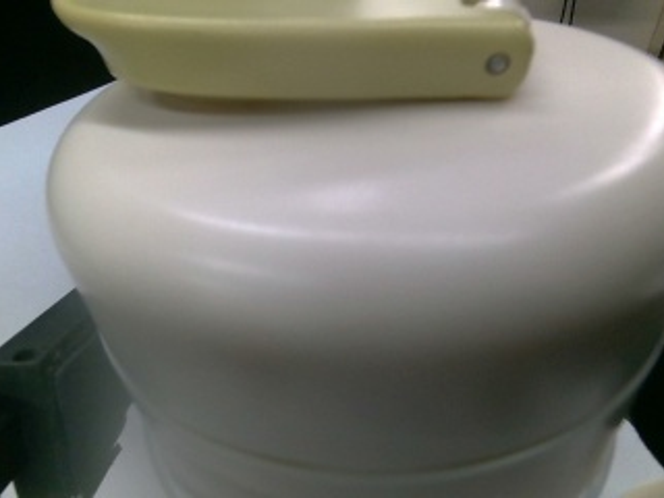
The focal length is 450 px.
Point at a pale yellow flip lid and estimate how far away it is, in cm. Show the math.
Pixel: (218, 48)
Edges: (100, 49), (532, 49)
Span in the image = 532 - 100 = 432 px
True span ~ 5.1 cm
Distance from the camera = focal length * true span / span in the image = 450 * 5.1 / 432 = 5.3 cm
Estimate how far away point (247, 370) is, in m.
0.047
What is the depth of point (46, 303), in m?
0.196
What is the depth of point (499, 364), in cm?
4.5
